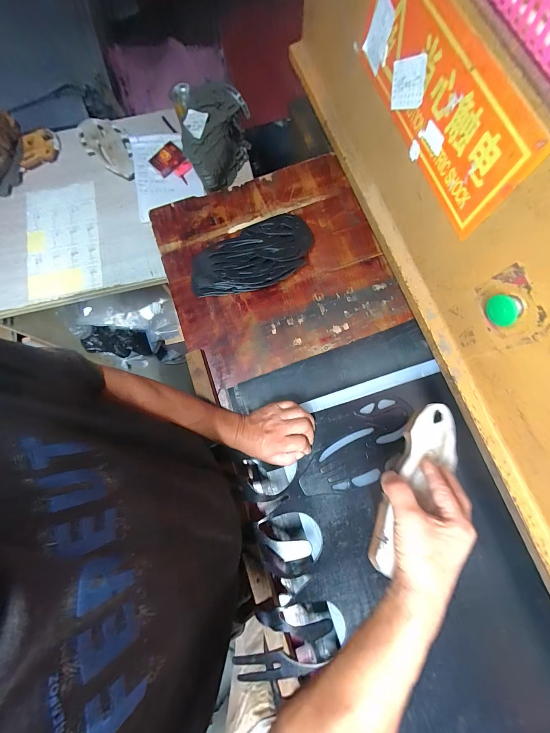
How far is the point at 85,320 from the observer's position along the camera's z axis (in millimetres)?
1102

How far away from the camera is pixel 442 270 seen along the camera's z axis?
0.427m

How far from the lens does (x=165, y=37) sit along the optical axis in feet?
4.469

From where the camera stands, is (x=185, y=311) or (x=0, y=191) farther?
(x=0, y=191)

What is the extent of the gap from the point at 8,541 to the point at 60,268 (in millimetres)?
854

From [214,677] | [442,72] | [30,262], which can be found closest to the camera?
[214,677]

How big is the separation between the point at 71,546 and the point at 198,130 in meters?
0.820

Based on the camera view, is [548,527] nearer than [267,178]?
Yes

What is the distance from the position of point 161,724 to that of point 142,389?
33.1 centimetres

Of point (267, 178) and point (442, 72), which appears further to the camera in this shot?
point (267, 178)

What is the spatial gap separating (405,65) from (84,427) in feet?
1.869

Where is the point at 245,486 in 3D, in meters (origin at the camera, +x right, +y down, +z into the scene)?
(-0.047, 0.192, 0.454)

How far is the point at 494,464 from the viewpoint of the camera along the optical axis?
43.0 centimetres

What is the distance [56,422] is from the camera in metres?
0.242

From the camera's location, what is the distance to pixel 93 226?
803 millimetres

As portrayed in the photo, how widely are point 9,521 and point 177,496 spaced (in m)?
0.167

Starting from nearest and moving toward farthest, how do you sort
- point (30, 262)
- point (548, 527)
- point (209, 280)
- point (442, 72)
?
1. point (442, 72)
2. point (548, 527)
3. point (209, 280)
4. point (30, 262)

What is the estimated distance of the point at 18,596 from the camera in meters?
0.149

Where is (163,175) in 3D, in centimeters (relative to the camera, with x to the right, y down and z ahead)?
(-32.0, -54.4, 81.3)

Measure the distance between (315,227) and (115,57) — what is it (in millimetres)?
1928

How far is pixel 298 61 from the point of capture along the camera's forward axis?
1.748ft

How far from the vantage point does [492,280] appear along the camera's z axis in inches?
13.99

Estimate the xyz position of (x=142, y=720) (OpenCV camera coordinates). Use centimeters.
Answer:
(-8.6, 22.8, 18.4)
